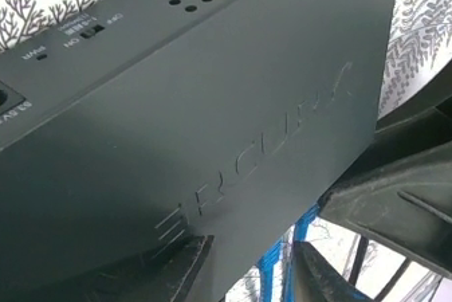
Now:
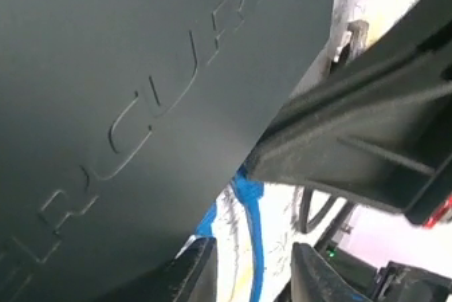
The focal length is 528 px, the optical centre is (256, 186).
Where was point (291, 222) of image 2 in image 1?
out of view
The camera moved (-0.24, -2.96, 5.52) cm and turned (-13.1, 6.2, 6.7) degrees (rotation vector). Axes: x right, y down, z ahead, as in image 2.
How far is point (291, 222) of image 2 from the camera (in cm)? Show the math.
Same point in image 1: out of view, so can't triangulate
Depth by eye ~ 36.9 cm
